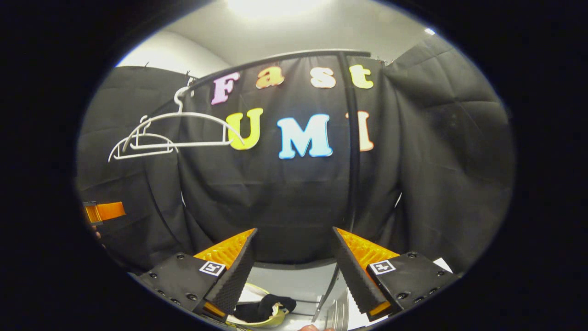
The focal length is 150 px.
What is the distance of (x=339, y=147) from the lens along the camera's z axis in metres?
0.90

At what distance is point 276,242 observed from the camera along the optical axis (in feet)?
3.42

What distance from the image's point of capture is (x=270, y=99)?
0.93 m

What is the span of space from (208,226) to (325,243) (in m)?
1.00

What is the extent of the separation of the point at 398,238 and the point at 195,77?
7.958ft

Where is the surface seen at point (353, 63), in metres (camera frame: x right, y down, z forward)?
(0.449, -0.927, 0.781)

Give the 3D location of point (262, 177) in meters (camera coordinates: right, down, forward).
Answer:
(-0.222, 0.064, 0.974)

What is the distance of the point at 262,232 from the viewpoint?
1034mm

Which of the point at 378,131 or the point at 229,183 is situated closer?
the point at 378,131

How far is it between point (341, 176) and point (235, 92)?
1085mm

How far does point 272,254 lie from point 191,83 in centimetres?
195.7

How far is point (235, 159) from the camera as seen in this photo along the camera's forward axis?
981 millimetres

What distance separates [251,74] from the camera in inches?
36.91

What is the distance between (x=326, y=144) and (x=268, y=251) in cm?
107.6

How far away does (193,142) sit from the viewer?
0.95 m

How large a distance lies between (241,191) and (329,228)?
2.321 ft

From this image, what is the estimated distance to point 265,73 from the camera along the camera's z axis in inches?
36.43

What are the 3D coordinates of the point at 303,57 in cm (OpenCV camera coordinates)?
(6.8, -101.4, 85.3)

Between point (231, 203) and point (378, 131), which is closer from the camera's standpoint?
point (378, 131)

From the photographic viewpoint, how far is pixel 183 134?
0.94 meters
